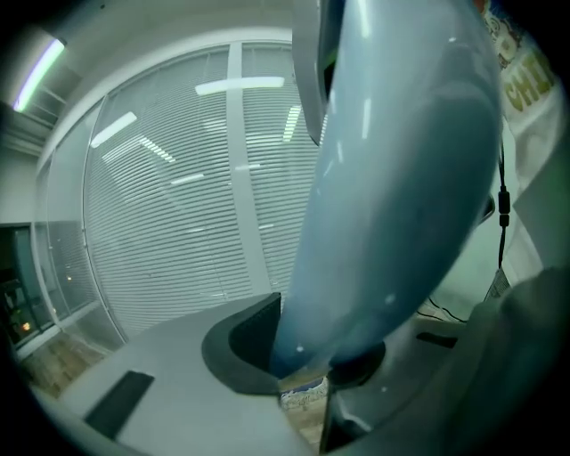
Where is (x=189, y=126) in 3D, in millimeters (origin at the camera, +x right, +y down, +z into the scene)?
(-506, -519, 502)

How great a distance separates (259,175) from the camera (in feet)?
1.920

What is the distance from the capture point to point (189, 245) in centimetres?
54.5

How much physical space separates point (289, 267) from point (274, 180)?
0.422 metres

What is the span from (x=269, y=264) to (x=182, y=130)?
32.68 inches

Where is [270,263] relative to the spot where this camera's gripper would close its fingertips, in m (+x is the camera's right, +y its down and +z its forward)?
(-0.089, 0.115, 0.509)

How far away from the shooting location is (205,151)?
53.0 cm

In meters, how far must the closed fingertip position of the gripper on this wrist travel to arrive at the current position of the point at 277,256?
0.524

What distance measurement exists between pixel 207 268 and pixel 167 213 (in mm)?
330

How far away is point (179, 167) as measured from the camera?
514 mm

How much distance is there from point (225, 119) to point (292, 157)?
39.6cm

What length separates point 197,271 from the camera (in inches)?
21.93

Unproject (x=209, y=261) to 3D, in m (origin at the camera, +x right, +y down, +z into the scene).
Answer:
(-0.362, 0.158, 0.566)

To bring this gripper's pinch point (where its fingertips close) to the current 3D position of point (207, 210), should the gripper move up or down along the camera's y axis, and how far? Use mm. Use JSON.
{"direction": "up", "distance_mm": 129}

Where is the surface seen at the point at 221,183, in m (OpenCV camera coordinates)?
(-0.298, -0.197, 0.555)

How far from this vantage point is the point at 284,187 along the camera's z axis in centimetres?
61.1

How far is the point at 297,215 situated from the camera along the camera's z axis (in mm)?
630

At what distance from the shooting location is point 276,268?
626mm

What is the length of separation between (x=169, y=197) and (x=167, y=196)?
1.2cm

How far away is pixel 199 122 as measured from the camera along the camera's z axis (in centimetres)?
51.0

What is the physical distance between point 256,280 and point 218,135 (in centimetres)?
72.9
